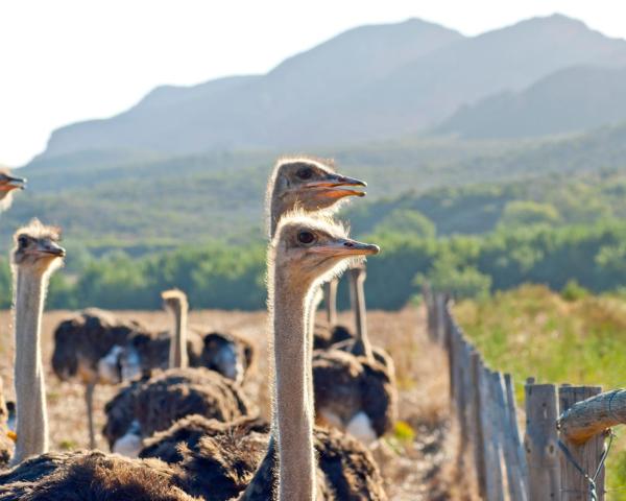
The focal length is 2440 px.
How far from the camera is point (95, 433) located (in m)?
22.7

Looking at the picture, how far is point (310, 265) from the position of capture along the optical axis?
7.45m

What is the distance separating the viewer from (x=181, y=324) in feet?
54.5

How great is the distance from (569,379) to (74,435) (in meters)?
5.00

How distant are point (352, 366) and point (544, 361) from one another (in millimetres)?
6686

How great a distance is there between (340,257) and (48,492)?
1163 millimetres

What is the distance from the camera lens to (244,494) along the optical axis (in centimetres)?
784

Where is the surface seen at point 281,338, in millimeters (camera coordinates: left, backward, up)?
(97, -7414, -268)

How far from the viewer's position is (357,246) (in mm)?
7270

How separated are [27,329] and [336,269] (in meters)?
3.12

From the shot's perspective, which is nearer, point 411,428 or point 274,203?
point 274,203

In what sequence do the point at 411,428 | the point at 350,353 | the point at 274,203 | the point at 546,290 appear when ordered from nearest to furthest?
the point at 274,203
the point at 350,353
the point at 411,428
the point at 546,290

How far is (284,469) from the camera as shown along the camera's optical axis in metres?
7.14

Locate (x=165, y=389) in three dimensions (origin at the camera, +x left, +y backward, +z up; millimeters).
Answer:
(799, -13195, -754)

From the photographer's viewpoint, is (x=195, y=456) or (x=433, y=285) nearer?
(x=195, y=456)

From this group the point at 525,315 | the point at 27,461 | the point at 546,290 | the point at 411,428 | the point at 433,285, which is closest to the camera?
the point at 27,461

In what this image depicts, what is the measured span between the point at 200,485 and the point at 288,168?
2949mm

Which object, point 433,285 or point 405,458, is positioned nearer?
point 405,458

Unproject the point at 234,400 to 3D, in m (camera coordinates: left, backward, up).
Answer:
(0.43, -13.39, -0.82)

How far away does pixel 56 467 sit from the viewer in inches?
322

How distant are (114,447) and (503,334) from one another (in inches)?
590

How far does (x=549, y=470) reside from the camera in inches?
380

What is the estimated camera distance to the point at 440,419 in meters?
25.2
